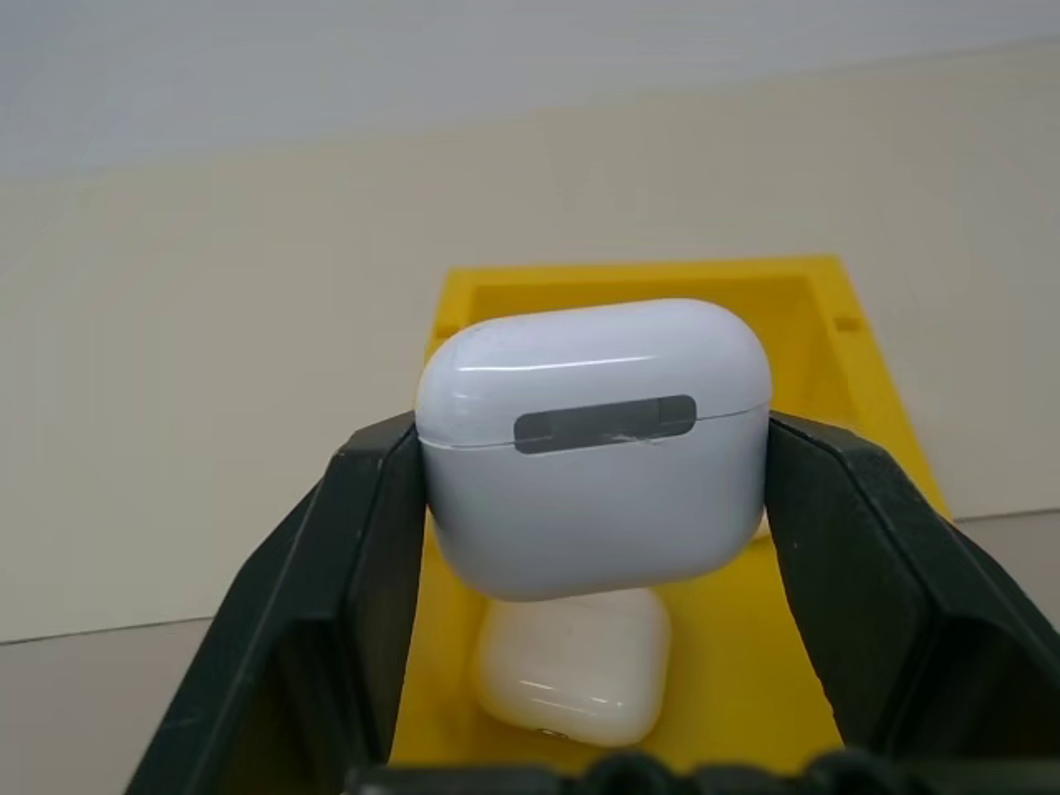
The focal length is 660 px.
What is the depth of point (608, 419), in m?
0.086
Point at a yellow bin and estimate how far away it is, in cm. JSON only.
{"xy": [822, 317], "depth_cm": 16.8}
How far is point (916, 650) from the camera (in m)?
0.061
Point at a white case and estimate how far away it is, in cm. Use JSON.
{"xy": [592, 443], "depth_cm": 8.7}
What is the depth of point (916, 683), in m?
0.062
